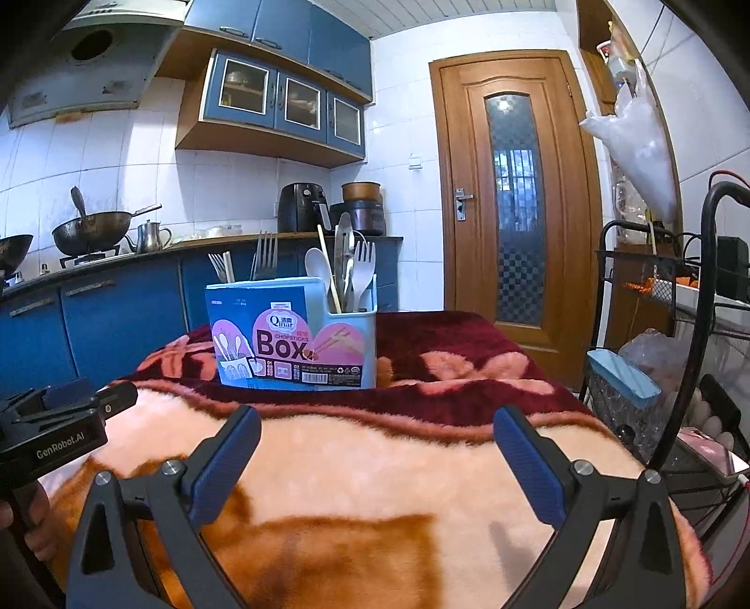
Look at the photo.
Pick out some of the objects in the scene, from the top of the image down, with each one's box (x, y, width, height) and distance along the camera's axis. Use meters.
wooden door: [431, 51, 170, 337], 1.233 m
black air fryer: [278, 183, 54, 50], 1.256 m
silver kettle: [125, 221, 47, 33], 0.844 m
table knife: [332, 223, 13, 87], 0.323 m
metal fork: [251, 232, 27, 49], 0.280 m
metal fork: [347, 240, 29, 72], 0.322 m
metal fork: [208, 253, 19, 30], 0.324 m
blue chopsticks box: [205, 277, 172, 114], 0.268 m

